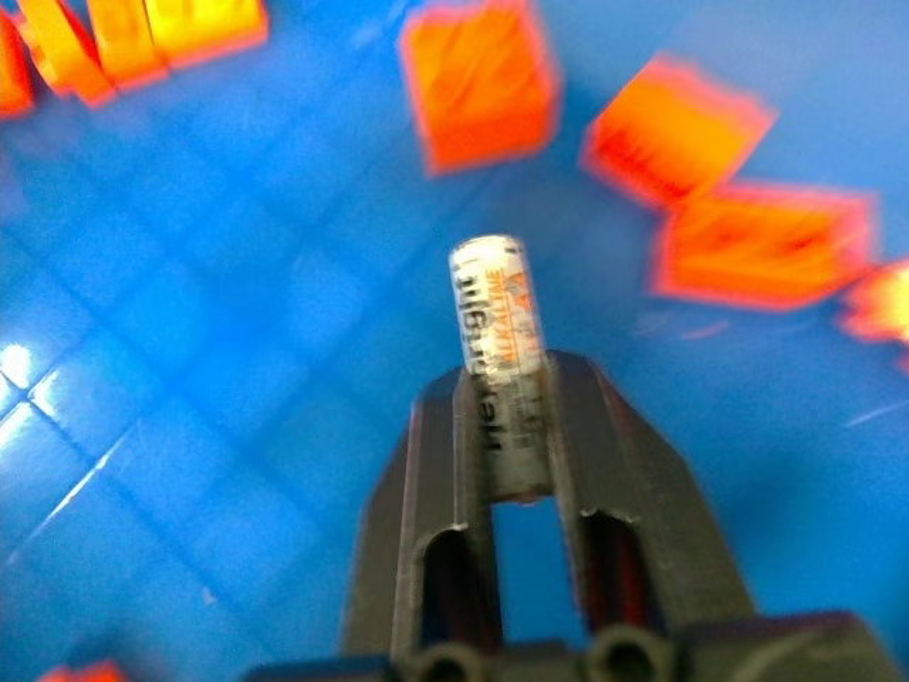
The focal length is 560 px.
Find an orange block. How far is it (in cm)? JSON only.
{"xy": [193, 31], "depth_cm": 17.5}
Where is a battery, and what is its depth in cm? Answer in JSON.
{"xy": [490, 273], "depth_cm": 10.1}
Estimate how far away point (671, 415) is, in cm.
13.7
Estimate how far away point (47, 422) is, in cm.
15.1
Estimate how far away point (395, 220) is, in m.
0.161
